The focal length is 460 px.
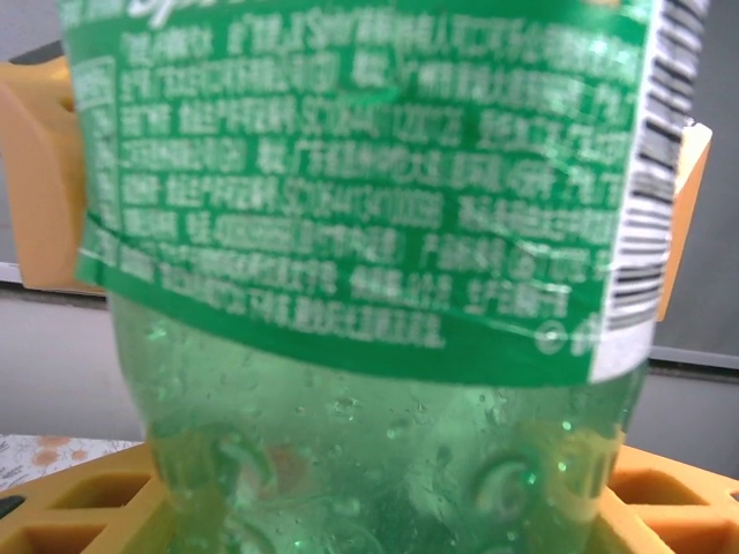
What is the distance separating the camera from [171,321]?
0.063m

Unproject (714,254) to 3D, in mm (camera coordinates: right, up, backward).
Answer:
(679, 44, -874)

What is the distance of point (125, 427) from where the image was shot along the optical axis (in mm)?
797

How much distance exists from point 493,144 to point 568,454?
0.143 feet

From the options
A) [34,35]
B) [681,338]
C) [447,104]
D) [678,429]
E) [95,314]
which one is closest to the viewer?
[447,104]

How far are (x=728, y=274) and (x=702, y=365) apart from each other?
226mm

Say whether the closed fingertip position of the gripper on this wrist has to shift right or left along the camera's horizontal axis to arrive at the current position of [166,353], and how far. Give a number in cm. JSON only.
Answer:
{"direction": "left", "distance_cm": 3.0}

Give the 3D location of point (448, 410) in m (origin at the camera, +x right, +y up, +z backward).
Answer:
(0.011, -0.017, -0.058)

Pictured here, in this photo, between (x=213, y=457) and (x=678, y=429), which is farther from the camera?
(x=678, y=429)

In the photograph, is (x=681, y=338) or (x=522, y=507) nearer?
(x=522, y=507)

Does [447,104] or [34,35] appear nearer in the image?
[447,104]

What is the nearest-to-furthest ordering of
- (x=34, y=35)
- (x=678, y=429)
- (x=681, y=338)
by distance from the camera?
1. (x=34, y=35)
2. (x=681, y=338)
3. (x=678, y=429)

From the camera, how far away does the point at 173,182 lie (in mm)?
63

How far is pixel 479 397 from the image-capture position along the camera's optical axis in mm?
59

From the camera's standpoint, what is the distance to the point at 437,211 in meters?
0.058

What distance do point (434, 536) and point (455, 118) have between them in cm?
5.6

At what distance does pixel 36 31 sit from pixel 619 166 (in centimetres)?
74.9

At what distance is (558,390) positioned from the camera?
0.060 m

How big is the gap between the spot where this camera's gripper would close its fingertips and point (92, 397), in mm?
839

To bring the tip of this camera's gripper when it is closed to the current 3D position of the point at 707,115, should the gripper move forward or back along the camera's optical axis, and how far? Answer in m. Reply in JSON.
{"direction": "forward", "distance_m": 0.661}

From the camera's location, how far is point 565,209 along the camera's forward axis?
2.36 inches

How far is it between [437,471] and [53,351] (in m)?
0.854

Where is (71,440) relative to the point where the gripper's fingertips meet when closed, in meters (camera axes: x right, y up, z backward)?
(-0.416, -0.195, -0.541)

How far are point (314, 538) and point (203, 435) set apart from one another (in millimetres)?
20

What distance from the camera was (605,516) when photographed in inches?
2.31

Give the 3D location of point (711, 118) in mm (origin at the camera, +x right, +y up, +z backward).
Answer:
(584, 268, -757)

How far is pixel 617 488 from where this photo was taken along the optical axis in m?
0.071
